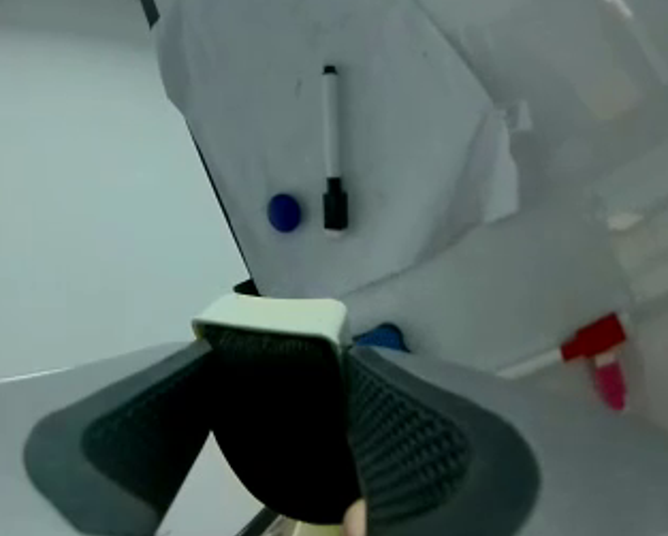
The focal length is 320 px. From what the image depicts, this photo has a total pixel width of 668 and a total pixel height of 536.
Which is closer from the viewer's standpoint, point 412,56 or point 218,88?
point 412,56

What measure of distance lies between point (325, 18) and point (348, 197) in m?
0.12

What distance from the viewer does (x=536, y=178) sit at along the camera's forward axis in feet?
0.51

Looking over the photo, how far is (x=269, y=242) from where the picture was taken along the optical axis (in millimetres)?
255

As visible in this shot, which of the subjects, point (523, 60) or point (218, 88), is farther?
point (218, 88)

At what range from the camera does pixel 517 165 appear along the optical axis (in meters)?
0.15

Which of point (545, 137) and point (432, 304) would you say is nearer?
point (545, 137)

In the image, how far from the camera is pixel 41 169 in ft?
3.40

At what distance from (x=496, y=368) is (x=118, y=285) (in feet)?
4.81

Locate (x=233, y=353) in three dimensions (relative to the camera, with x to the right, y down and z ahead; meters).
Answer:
(-0.030, 0.027, 0.097)

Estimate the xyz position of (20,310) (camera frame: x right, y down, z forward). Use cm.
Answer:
(-113.3, 22.9, 88.6)

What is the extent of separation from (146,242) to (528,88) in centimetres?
161.6

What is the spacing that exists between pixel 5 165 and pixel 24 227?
30.7cm

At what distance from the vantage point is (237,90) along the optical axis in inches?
8.78

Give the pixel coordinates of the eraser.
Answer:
(276,329)

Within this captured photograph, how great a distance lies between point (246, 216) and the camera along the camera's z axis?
25.9cm

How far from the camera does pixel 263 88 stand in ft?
0.70

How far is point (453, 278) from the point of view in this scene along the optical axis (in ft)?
0.64
